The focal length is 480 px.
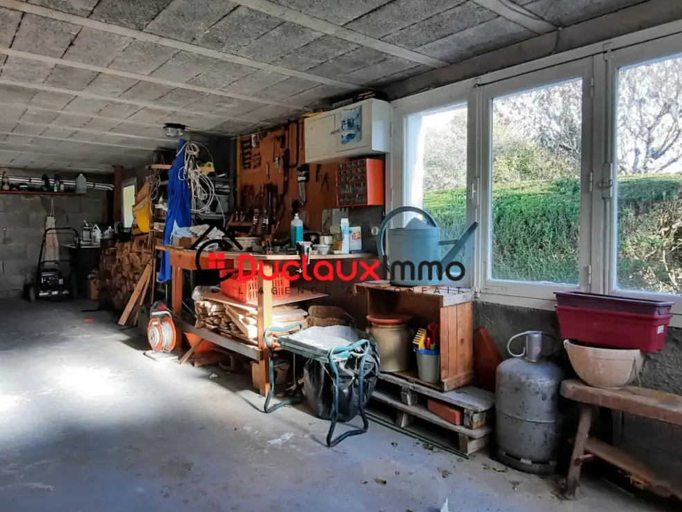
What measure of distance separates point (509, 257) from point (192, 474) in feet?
7.01

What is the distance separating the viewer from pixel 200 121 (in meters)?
4.65

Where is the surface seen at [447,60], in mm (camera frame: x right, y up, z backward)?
(673, 1235, -3083)

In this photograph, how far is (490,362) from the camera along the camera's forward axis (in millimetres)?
2959

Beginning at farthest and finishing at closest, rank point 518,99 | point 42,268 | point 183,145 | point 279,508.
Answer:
point 42,268, point 183,145, point 518,99, point 279,508

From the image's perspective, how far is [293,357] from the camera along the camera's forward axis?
357cm

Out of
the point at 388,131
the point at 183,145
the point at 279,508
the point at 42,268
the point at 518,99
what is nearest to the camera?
the point at 279,508

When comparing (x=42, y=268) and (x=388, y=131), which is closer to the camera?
(x=388, y=131)

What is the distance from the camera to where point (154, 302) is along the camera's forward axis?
18.9 ft

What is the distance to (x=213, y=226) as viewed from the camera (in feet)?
15.1

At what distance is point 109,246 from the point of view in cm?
726

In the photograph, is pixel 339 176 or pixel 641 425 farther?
pixel 339 176

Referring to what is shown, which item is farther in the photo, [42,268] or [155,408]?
[42,268]

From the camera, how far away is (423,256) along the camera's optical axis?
3.04 metres

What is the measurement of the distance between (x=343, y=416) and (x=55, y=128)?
4.28 m

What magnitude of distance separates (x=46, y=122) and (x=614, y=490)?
5393mm

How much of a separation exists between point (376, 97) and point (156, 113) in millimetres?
2095

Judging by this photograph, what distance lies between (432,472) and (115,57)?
2999 mm

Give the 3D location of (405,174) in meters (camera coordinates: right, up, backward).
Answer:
(0.46, 0.58, -3.47)

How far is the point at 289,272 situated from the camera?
4.41 m

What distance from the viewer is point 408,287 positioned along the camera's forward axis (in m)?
3.04

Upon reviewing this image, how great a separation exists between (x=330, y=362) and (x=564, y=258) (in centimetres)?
142

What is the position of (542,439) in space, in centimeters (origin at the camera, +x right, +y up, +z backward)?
(100, -91, -242)
